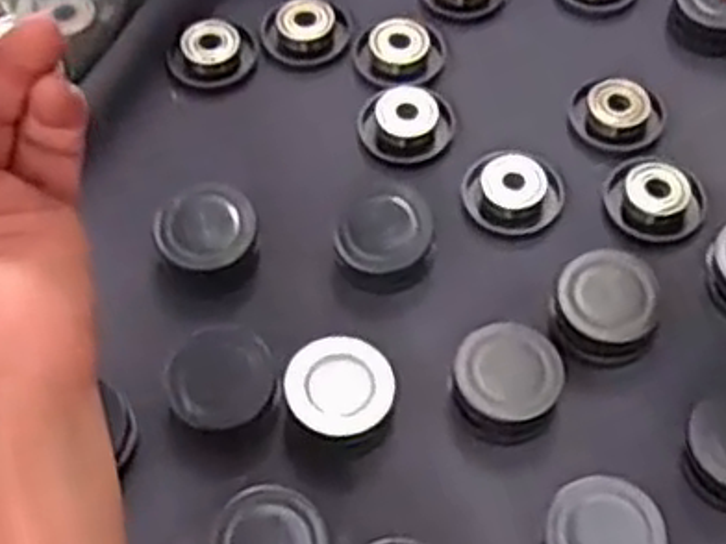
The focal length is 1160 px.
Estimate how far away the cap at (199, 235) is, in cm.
38.4
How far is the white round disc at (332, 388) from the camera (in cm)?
35.2
